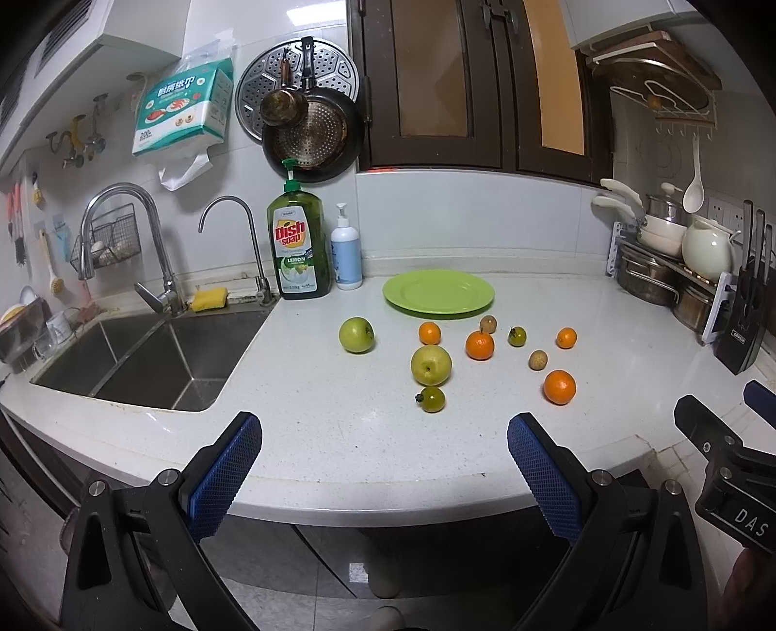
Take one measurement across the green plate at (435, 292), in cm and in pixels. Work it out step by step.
Actual size ≈ 22.0 cm
Edges: (383, 292), (494, 292)
Size in pixels = 494 - 383 = 111 px
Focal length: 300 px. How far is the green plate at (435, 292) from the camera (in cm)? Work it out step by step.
Depth = focal length × actual size / size in pixels = 300 × 22.0 / 111 = 59.5 cm
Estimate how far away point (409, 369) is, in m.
0.395
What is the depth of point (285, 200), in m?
0.521
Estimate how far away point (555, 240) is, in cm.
68.1
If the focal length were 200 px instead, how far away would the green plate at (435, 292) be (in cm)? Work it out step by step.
Depth = focal length × actual size / size in pixels = 200 × 22.0 / 111 = 39.6 cm
